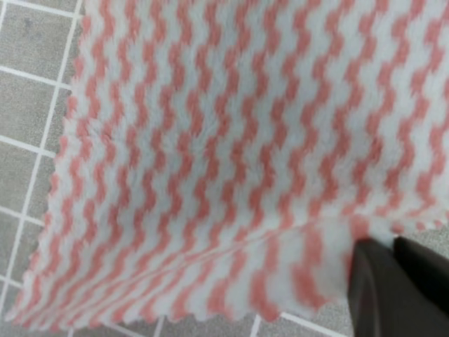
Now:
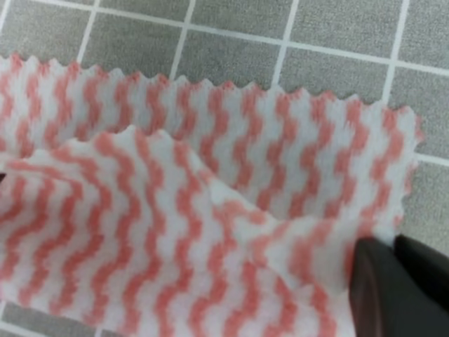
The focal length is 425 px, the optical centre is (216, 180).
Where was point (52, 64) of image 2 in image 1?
out of view
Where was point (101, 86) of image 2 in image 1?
out of view
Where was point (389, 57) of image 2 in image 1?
out of view
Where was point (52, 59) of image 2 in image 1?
out of view
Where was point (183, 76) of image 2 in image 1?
out of view
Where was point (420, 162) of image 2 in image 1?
out of view
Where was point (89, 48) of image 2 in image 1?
out of view
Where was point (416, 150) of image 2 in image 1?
out of view
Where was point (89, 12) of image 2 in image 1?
out of view
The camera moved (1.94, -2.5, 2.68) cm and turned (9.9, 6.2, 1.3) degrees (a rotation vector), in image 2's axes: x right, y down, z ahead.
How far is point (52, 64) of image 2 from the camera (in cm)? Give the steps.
Match in image 1: out of view, so can't triangulate
Estimated depth ≈ 20.3 cm
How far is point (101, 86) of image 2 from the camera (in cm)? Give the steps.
Match in image 1: out of view, so can't triangulate
Estimated depth ≈ 19.8 cm
